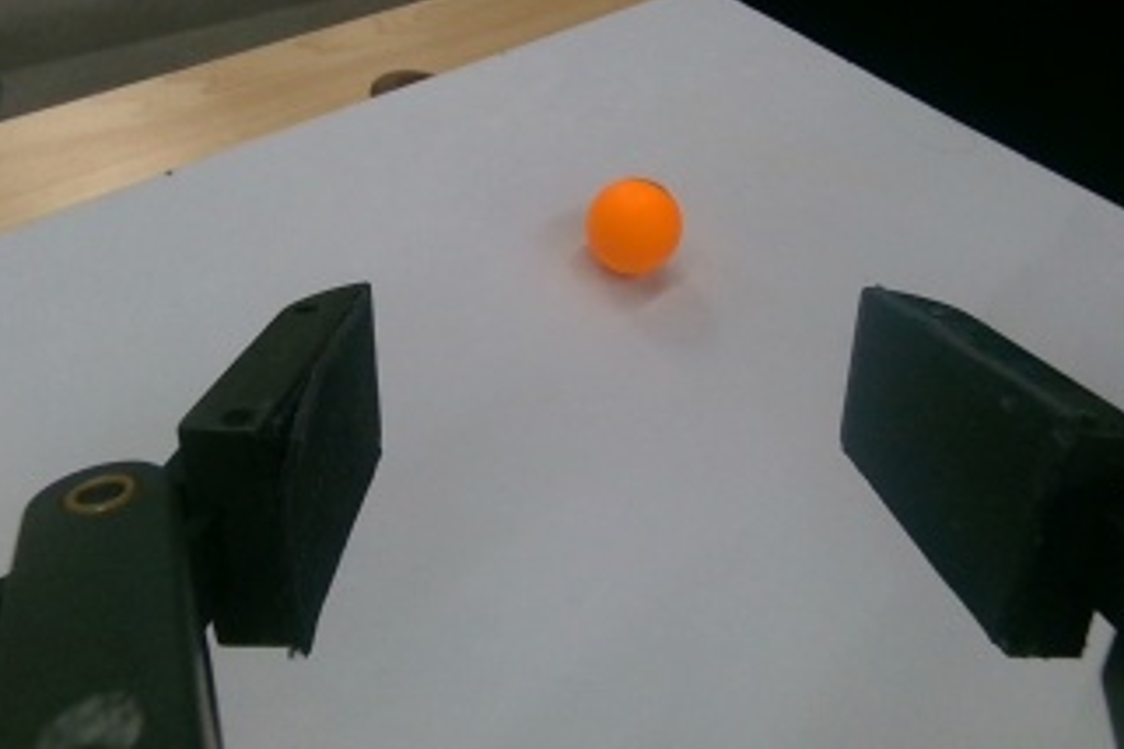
[request] For a two-finger grasp, how wide is the orange ball?
[reply] My estimate is 3.9 centimetres.
[request] Range to the orange ball?
[reply] Depth: 30.9 centimetres.
